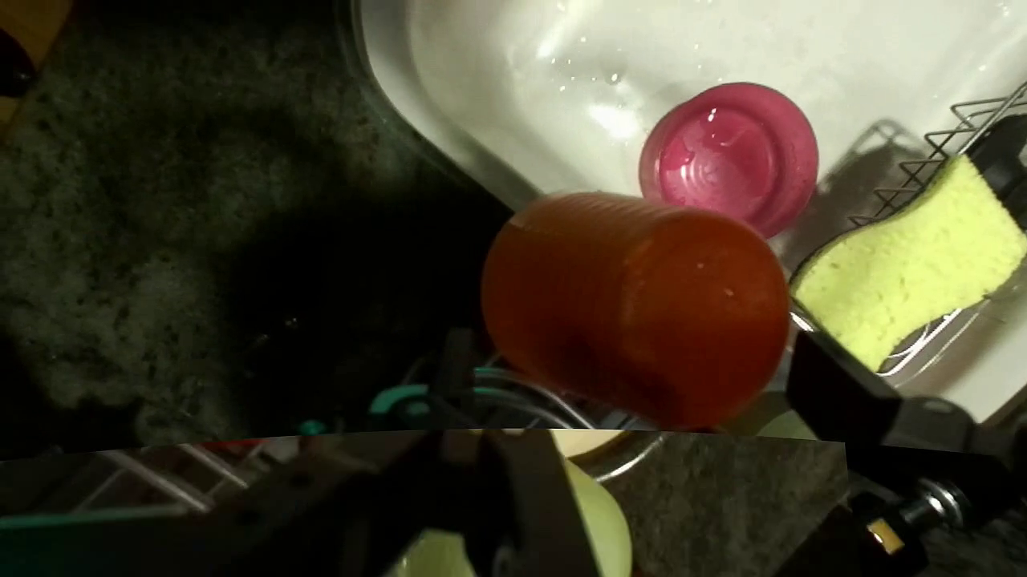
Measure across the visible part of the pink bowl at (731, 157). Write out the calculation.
Physical size ≈ 12.7 cm
Opposite edges: (656, 125), (816, 179)
Size in the image = √((816 - 656)² + (179 - 125)²) = 169 px
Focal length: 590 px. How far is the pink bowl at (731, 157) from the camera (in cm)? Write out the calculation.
Depth = focal length × physical size / size in the image = 590 × 12.7 / 169 = 44.3 cm
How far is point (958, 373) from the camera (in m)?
0.34
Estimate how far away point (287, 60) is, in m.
0.27
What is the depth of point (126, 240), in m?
0.29
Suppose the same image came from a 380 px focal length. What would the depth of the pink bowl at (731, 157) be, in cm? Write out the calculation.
Depth = focal length × physical size / size in the image = 380 × 12.7 / 169 = 28.6 cm
